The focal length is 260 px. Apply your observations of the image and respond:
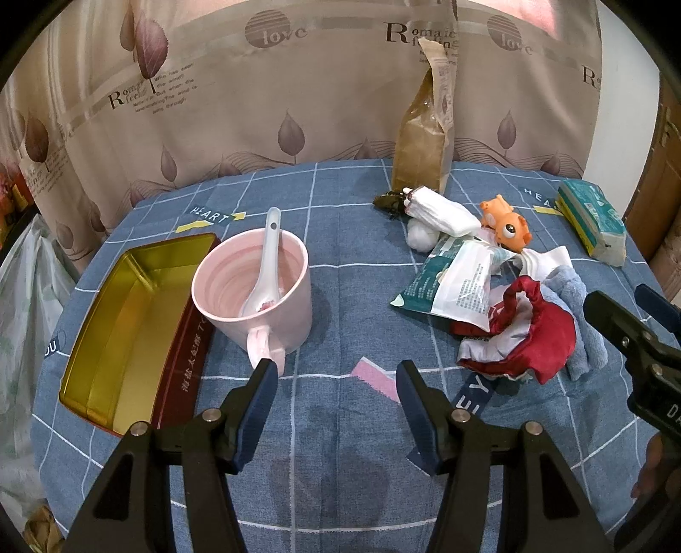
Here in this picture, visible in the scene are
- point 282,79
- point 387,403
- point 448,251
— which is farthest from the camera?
point 282,79

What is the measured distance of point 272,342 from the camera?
0.194m

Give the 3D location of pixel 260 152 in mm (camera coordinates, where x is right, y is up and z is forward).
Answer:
(-152, 282, 454)

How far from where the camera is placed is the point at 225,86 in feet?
1.078

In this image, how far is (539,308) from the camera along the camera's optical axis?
0.145 meters

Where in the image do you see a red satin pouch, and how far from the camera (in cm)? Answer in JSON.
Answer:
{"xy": [536, 335], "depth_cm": 14.5}

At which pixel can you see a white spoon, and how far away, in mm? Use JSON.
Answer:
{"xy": [264, 264], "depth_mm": 221}

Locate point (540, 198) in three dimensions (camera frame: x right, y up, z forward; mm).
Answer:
(388, 179, 359)

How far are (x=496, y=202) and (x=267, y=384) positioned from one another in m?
0.330

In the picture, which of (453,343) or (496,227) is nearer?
(453,343)

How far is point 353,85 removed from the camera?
0.349 meters

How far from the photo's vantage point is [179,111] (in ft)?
1.140

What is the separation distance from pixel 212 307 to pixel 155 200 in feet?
1.556

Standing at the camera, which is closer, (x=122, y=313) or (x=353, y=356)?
(x=353, y=356)

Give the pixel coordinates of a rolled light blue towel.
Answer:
(577, 312)

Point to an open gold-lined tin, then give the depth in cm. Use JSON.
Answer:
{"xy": [124, 323], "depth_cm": 26.1}

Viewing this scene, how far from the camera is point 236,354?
23.0cm

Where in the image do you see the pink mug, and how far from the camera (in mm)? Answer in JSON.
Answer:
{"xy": [255, 289], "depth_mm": 230}

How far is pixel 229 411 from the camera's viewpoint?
7.6 centimetres

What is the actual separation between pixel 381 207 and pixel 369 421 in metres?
0.272

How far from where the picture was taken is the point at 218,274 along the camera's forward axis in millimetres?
212

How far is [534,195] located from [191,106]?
677 mm
